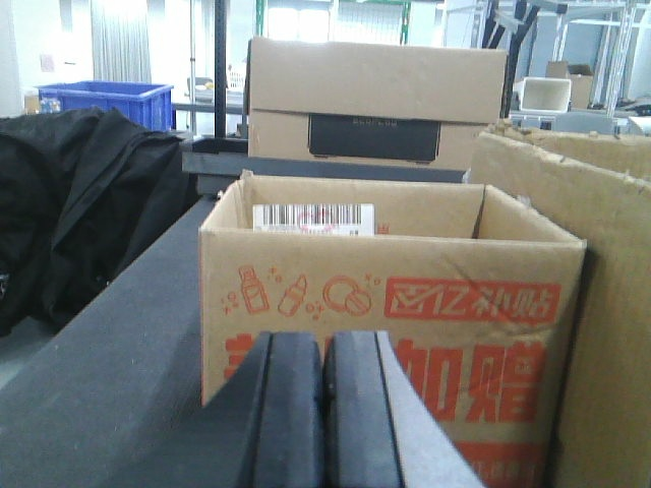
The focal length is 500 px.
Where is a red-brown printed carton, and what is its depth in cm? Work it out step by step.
Position in the image: (469, 277)
Edge pixels: (202, 279), (566, 351)
Span in the image = sqrt((566 - 202)^2 + (351 - 279)^2) = 371 px
Physical span: about 17.9 cm
Distance = focal length * physical span / span in the image = 500 * 17.9 / 371 = 24.1 cm
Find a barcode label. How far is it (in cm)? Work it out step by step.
Position in the image: (336, 219)
Edge pixels: (253, 219), (373, 219)
Span in the image = 373 - 253 = 120 px
Physical span: about 8.7 cm
Distance = focal length * physical span / span in the image = 500 * 8.7 / 120 = 36.2 cm
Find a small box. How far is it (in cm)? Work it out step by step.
Position in the image: (338, 102)
Edge pixels: (250, 98), (499, 111)
Span in the image = sqrt((499 - 250)^2 + (111 - 98)^2) = 249 px
Physical span: about 45.3 cm
Distance = focal length * physical span / span in the image = 500 * 45.3 / 249 = 91.0 cm
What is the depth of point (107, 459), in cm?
29.1
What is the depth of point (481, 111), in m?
0.918
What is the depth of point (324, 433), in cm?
7.6
